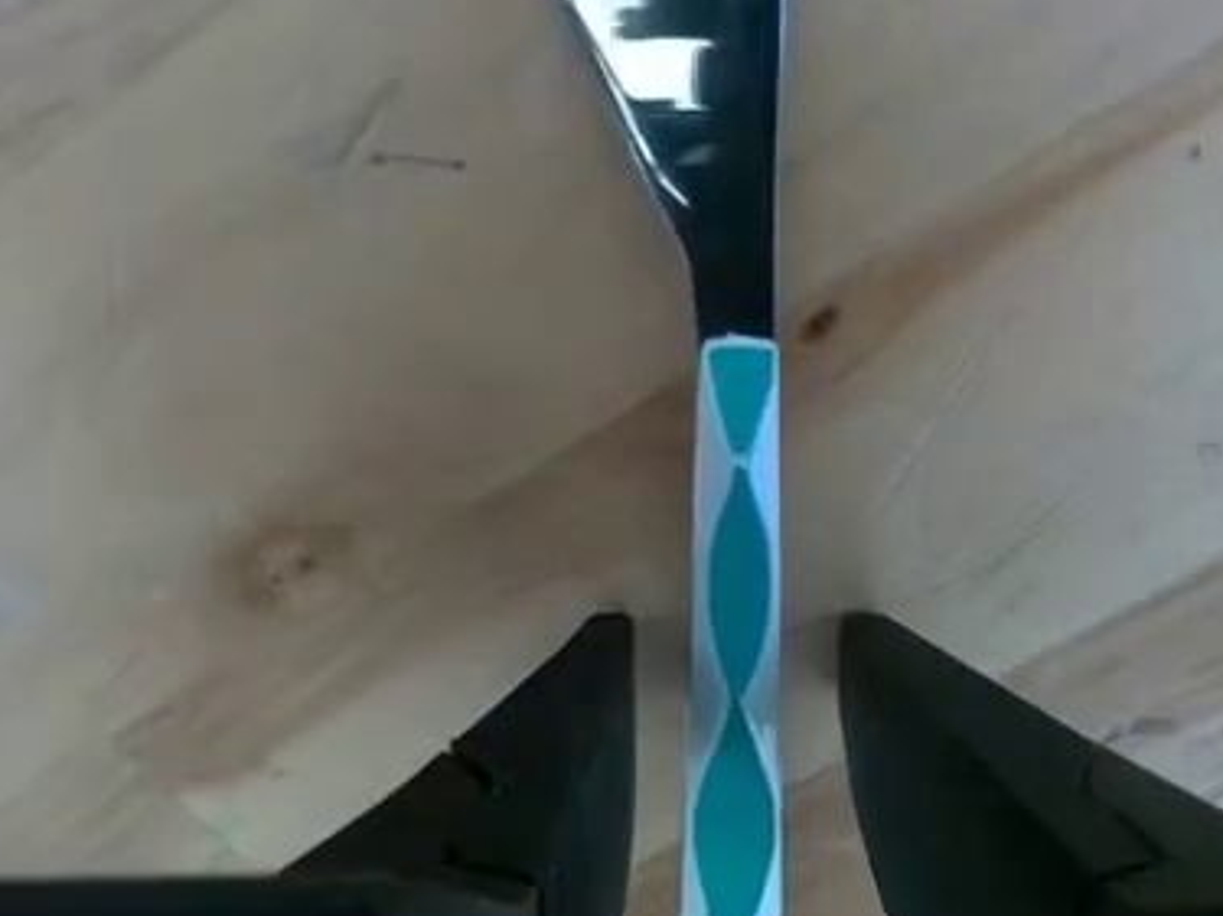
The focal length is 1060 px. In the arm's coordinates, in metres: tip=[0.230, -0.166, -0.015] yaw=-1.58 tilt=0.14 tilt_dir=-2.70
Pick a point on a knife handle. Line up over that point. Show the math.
Knife handle: at (735, 682)
Spot straight below the gripper: (729, 651)
Error right in the picture: about -0.001 m
Error up in the picture: about 0.003 m
Picture right, in the arm's axes = (cos(yaw), sin(yaw)) = (cos(-1.58), sin(-1.58)) = (-0.009, -1.000)
Picture up, in the arm's axes = (-sin(yaw), cos(yaw)) = (1.000, -0.009)
Move = error right * picture right + error up * picture up = -0.001 * (-0.009, -1.000) + 0.003 * (1.000, -0.009) = (0.003, 0.001) m
Goal = tip + move = (0.230, -0.166) + (0.003, 0.001) = (0.233, -0.165) m
Distance to move = sqrt(0.003^2 + 0.001^2) = 0.003 m
Already lined up (within 0.02 m)? 0.003 < 0.02, so yes
